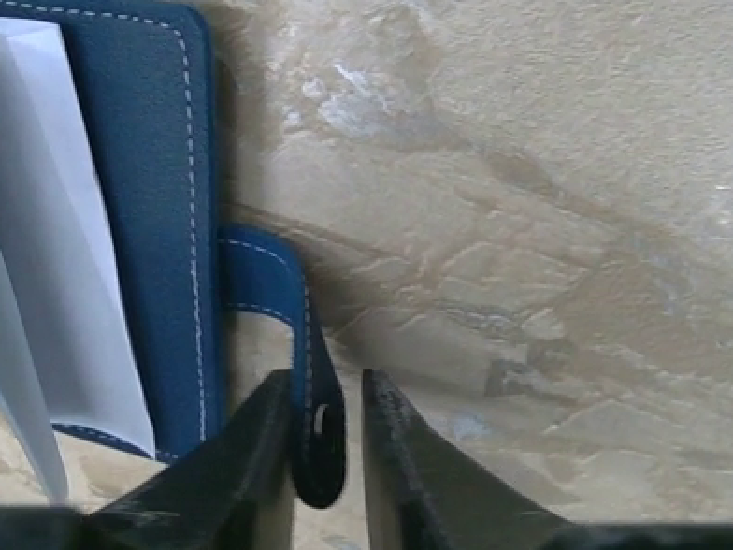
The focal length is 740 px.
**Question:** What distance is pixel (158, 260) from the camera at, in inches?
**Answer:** 6 in

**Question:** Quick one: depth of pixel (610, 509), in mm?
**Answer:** 156 mm

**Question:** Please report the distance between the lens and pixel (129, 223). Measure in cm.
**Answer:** 14 cm

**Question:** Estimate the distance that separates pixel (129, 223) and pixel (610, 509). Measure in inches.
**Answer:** 5 in

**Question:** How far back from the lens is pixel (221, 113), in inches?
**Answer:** 5 in

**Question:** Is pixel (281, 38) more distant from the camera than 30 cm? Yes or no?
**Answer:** no

